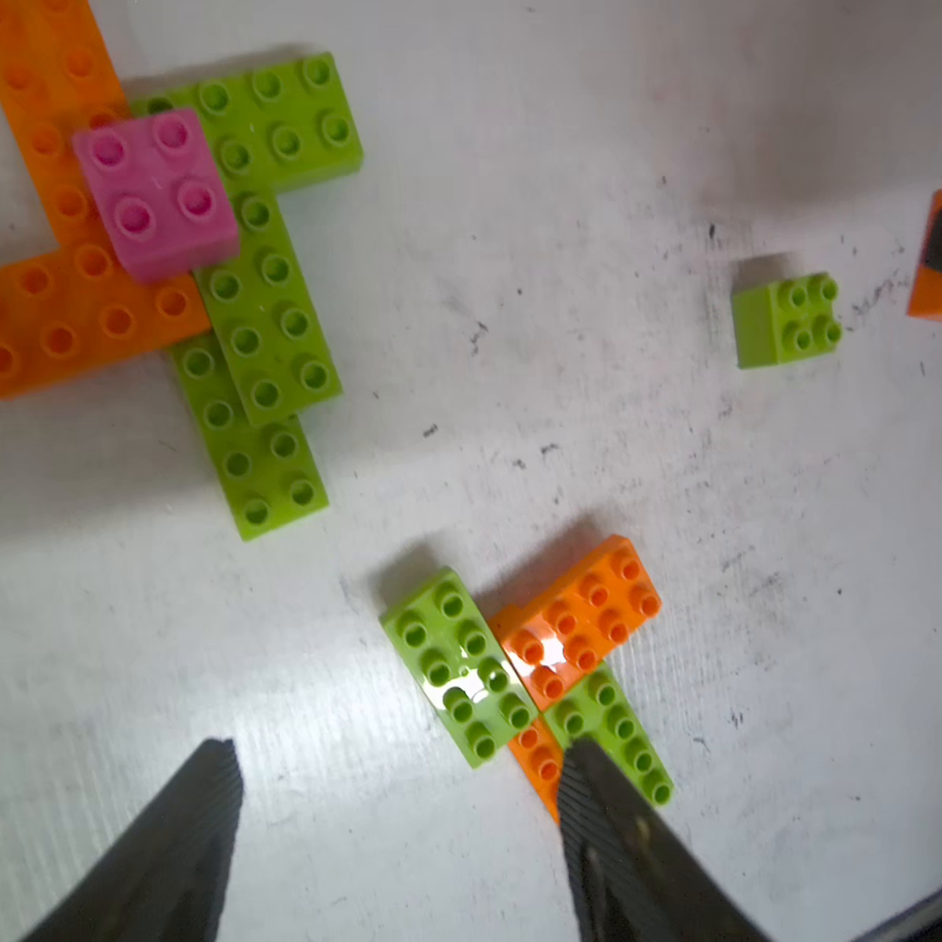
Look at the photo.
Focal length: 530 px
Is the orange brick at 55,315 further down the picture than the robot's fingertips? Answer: no
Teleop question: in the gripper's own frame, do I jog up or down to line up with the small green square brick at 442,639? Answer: down
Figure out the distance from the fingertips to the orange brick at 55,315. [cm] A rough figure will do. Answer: 14
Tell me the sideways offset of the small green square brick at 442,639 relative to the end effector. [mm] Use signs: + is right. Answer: +15
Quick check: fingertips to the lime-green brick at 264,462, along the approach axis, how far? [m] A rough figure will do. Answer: 0.09
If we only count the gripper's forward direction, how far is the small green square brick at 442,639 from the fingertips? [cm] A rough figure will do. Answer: 8
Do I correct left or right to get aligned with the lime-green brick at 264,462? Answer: left
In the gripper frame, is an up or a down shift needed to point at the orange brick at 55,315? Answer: up
